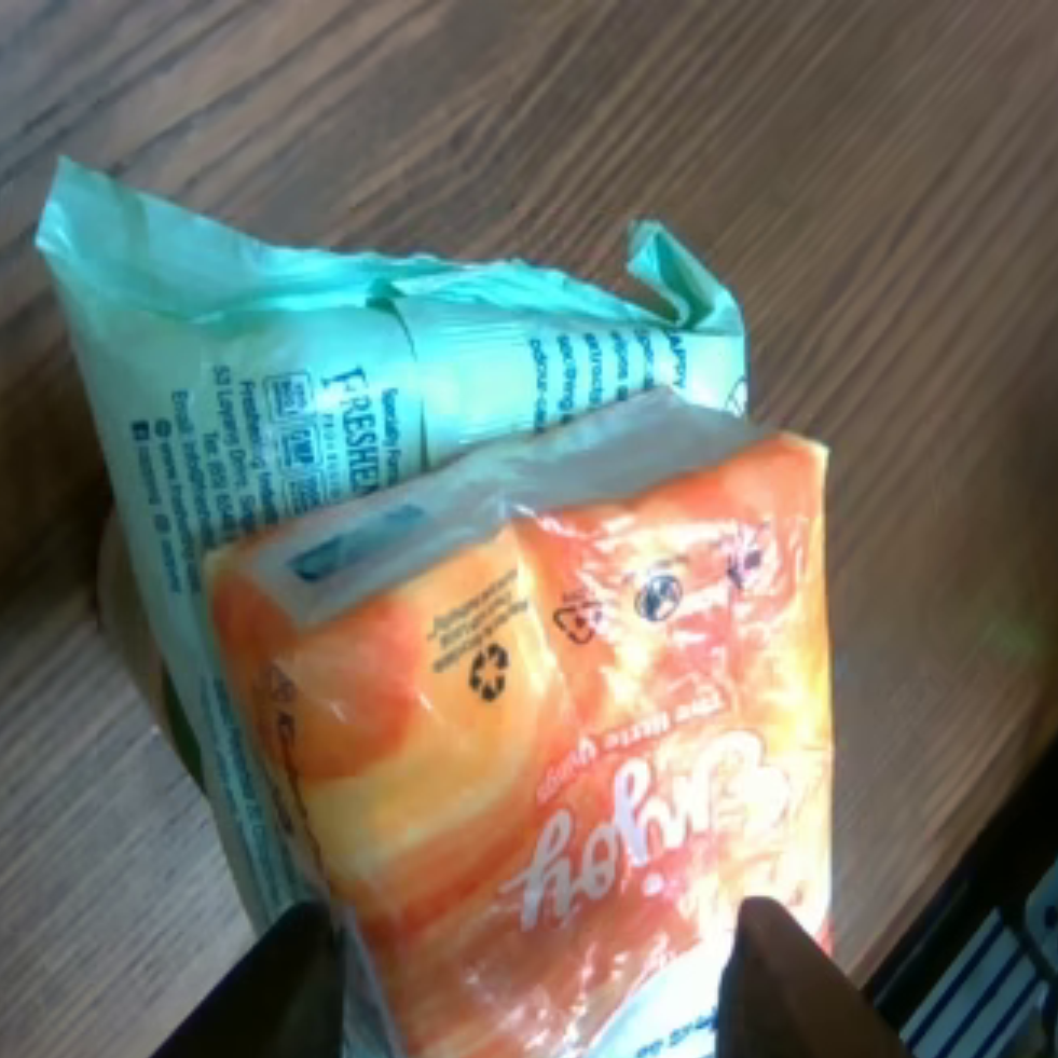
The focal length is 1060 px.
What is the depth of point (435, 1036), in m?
0.097
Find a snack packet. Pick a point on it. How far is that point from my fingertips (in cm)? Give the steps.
Where the fingertips would meet: at (503, 957), depth ~ 9.5 cm
Snack packet: at (522, 635), depth ~ 8.7 cm
Forward = object depth - fingertip depth = 8.7 - 9.5 = -0.8 cm
Right of the fingertips ~ 0.2 cm
Down from the fingertips ~ -3.0 cm
Total distance = sqrt(forward**2 + right**2 + down**2) = sqrt((-0.8)**2 + 0.2**2 + (-3.0)**2) = 3.1 cm
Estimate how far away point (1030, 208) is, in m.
0.298
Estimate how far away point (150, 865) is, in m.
0.218
